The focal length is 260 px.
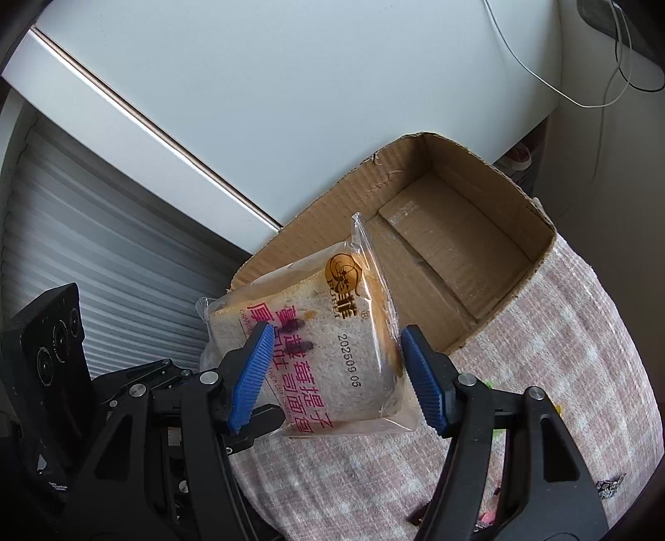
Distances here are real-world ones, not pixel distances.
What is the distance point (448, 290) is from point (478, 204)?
91 millimetres

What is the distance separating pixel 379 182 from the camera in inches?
9.86

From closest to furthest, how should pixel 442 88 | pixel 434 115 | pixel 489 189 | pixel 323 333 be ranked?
pixel 323 333
pixel 489 189
pixel 442 88
pixel 434 115

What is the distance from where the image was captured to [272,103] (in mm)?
168

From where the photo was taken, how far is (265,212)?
0.802 ft

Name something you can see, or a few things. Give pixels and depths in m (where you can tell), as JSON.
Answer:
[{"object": "open cardboard box", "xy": [457, 233], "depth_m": 0.222}, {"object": "checked bench", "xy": [582, 333]}]

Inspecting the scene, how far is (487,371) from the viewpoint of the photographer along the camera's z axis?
17.2 centimetres

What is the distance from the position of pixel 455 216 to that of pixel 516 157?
0.43 meters

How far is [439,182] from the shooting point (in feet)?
0.82

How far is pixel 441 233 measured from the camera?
9.02 inches

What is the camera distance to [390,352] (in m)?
0.10

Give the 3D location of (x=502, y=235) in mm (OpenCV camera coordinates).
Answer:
(157, -26, 201)

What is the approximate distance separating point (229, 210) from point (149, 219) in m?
0.20

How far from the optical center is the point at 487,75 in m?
0.22

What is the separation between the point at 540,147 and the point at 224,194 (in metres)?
0.72

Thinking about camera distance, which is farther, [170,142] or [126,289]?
[126,289]

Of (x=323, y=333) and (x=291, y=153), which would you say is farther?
(x=291, y=153)

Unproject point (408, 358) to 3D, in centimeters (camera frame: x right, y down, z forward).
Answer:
(3.1, 3.9, 9.8)
